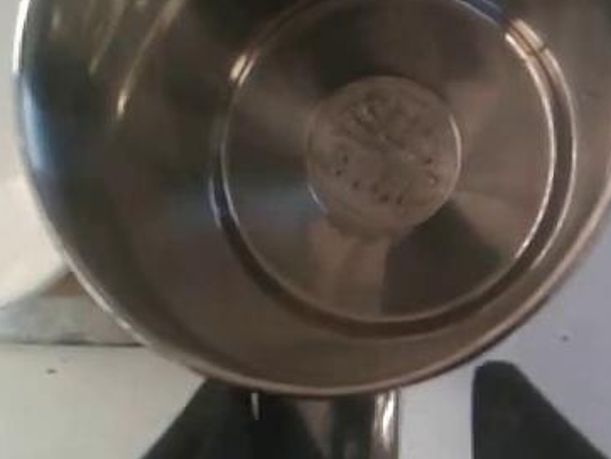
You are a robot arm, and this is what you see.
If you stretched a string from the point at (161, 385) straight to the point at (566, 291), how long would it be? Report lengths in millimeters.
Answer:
I get 93mm.
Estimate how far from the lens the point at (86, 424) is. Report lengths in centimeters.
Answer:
I'd say 19.4cm.
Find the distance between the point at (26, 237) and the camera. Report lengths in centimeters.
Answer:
20.1cm or so.
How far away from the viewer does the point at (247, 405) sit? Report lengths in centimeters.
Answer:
It's about 11.4cm away.
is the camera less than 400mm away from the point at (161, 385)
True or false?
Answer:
true
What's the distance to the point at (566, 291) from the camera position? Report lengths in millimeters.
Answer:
Approximately 177mm.
